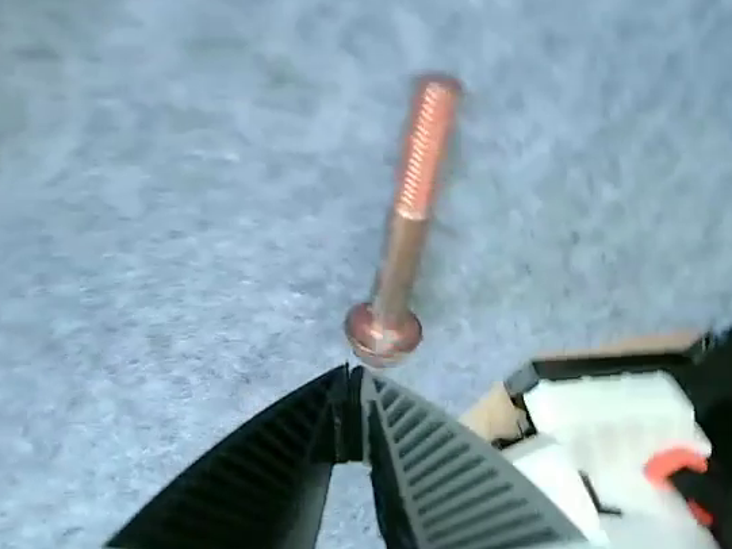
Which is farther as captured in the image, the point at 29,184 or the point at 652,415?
the point at 652,415

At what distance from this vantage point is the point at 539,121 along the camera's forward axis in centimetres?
13.3

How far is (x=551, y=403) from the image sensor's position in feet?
0.631

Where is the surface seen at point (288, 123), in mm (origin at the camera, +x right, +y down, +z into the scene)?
(-15, -30, 122)

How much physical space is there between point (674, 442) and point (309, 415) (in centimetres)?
15.3

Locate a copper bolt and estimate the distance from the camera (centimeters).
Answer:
(403, 226), 13.7 centimeters

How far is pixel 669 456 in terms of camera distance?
21.0 cm

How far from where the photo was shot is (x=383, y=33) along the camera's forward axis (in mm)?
114

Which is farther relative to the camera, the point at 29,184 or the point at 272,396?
the point at 272,396

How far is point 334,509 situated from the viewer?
232mm

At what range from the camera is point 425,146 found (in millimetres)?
126

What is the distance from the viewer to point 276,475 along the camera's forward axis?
0.316 ft

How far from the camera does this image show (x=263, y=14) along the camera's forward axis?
0.355ft

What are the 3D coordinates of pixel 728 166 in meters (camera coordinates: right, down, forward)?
(0.091, -0.027, 0.152)

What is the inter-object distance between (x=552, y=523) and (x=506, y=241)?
8.5 centimetres

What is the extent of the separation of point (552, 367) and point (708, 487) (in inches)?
3.02

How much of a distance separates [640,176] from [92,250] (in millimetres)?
128

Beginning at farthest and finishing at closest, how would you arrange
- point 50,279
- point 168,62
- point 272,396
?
point 272,396
point 50,279
point 168,62
